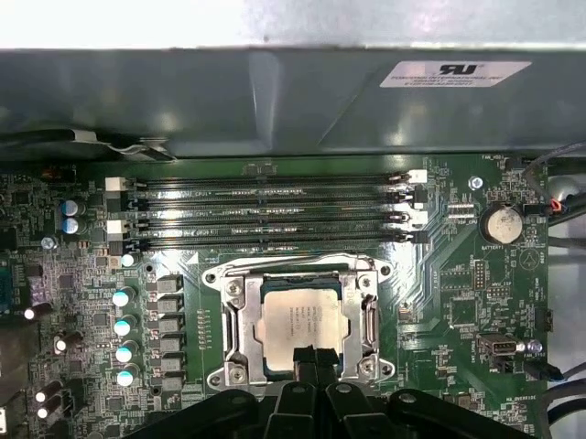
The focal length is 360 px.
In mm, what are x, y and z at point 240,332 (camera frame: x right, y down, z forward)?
(-28, 57, 191)

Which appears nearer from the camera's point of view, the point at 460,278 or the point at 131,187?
the point at 131,187

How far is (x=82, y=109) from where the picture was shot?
0.11 meters

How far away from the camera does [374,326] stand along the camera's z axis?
19.6 cm

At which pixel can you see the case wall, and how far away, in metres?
(276, 100), 0.103 metres

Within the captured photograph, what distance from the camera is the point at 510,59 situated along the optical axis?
0.08 m

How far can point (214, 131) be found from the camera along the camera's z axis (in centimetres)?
14.7

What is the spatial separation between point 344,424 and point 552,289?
19.8 cm

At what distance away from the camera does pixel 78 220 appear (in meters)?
0.18

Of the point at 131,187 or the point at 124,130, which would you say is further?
the point at 131,187

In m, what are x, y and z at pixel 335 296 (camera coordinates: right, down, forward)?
(0.023, 0.039, 0.192)

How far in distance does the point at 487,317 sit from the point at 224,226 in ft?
0.52

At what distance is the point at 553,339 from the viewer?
0.23 m

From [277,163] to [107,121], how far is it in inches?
3.44

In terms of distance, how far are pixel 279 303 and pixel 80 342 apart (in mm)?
109

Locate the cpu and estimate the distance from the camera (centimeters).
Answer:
(302, 315), 19.1 centimeters

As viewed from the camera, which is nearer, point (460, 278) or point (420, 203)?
point (420, 203)

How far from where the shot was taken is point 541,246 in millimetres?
207

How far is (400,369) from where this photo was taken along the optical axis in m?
0.20
